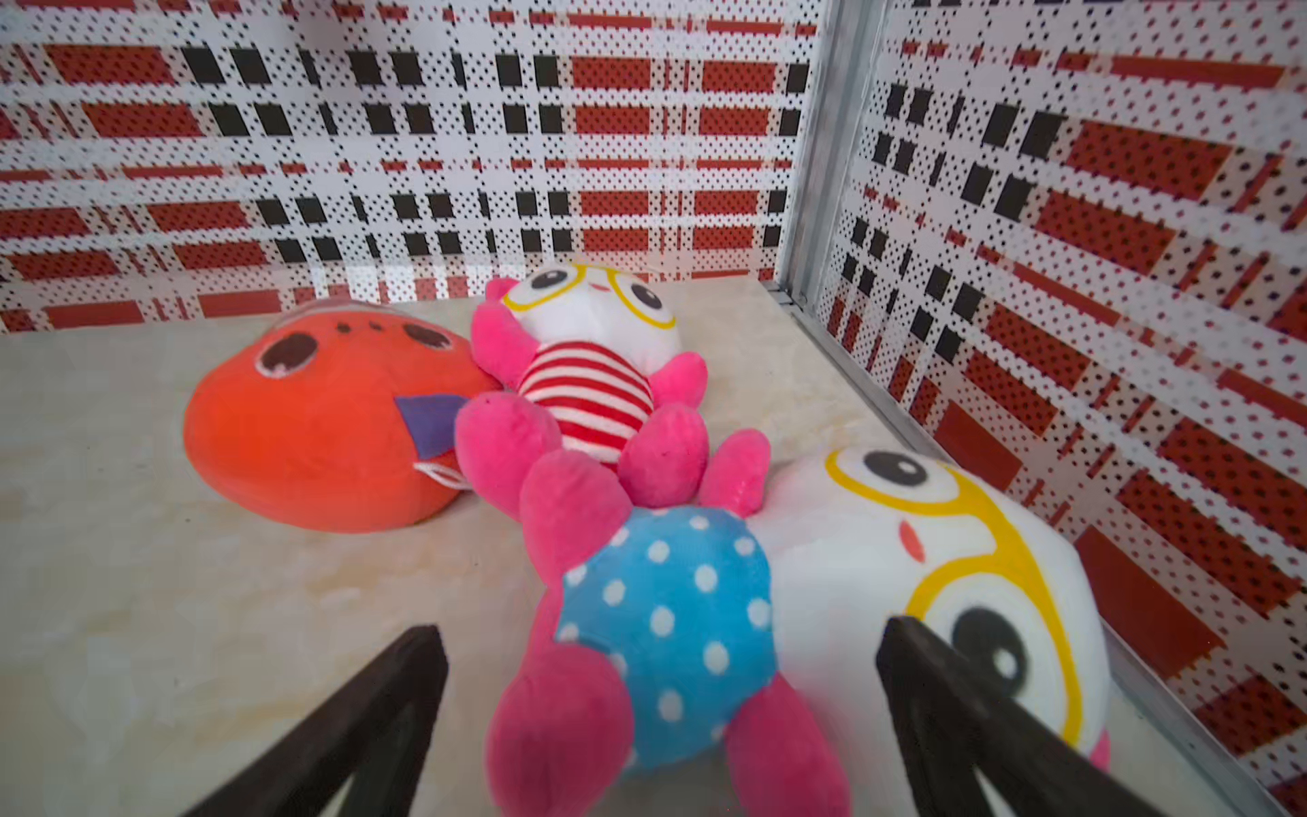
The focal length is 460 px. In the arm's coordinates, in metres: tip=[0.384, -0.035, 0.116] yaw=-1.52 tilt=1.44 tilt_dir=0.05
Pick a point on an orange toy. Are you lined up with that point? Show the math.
Orange toy: pixel (320, 421)
Spot straight below the gripper: below the picture
Error right in the picture ≈ -0.137 m
Error up in the picture ≈ 0.096 m
Picture right, in the arm's axes = (cos(yaw), sin(yaw)) = (cos(-1.52), sin(-1.52)) = (0.051, -0.999)
Picture up, in the arm's axes = (-sin(yaw), cos(yaw)) = (0.999, 0.051)
Move = error right × picture right + error up × picture up = -0.137 × (0.051, -0.999) + 0.096 × (0.999, 0.051) = (0.089, 0.142) m
Goal = tip + move = (0.384, -0.035) + (0.089, 0.142) = (0.473, 0.107) m
Length of the move = √(0.089² + 0.142²) = 0.168 m
Lined up (within 0.02 m)? 0.168 ≥ 0.02, so no
